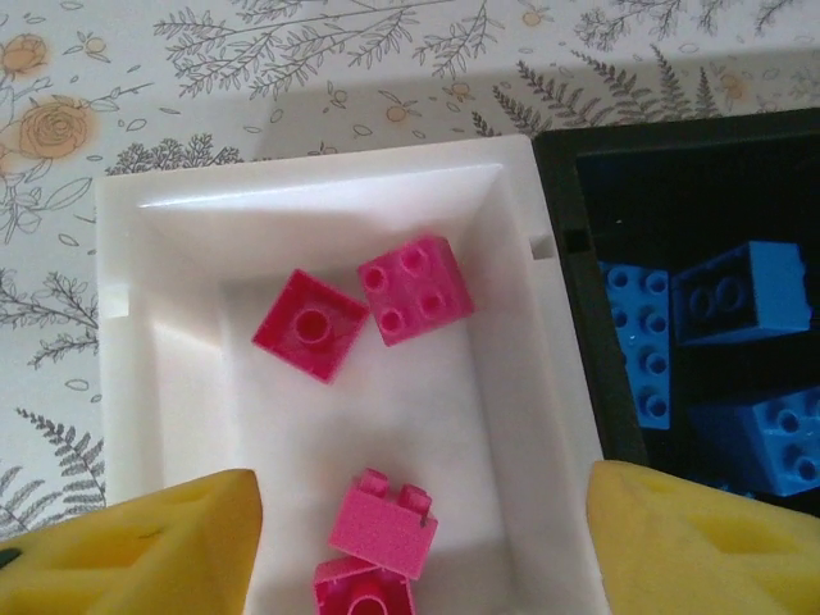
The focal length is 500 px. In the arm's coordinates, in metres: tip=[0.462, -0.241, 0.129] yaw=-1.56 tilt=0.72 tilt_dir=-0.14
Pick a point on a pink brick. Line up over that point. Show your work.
Pink brick: pixel (414, 285)
Spot straight below the gripper: (389, 464)
Gap right in the picture ≈ 0.006 m
Gap up in the picture ≈ 0.061 m
Picture right, in the arm's axes = (cos(yaw), sin(yaw)) = (cos(-1.56), sin(-1.56)) = (0.011, -1.000)
Picture up, in the arm's axes = (-sin(yaw), cos(yaw)) = (1.000, 0.011)
Move = gap right × picture right + gap up × picture up = 0.006 × (0.011, -1.000) + 0.061 × (1.000, 0.011) = (0.061, -0.005) m
Goal = tip + move = (0.462, -0.241) + (0.061, -0.005) = (0.523, -0.246) m
Distance to move = √(0.061² + (-0.005)²) = 0.061 m
Lined up before moving (within 0.02 m)? 0.061 ≥ 0.02, so no
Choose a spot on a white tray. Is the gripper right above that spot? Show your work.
White tray: pixel (474, 410)
Spot straight below the gripper: (389, 464)
Gap right in the picture ≈ 0.034 m
Gap up in the picture ≈ 0.020 m
Picture right, in the arm's axes = (cos(yaw), sin(yaw)) = (cos(-1.56), sin(-1.56)) = (0.011, -1.000)
Picture up, in the arm's axes = (-sin(yaw), cos(yaw)) = (1.000, 0.011)
Move = gap right × picture right + gap up × picture up = 0.034 × (0.011, -1.000) + 0.020 × (1.000, 0.011) = (0.020, -0.034) m
Goal = tip + move = (0.462, -0.241) + (0.020, -0.034) = (0.482, -0.275) m
Distance to move = √(0.020² + (-0.034)²) = 0.039 m
Lined up (within 0.02 m)? 0.039 ≥ 0.02, so no
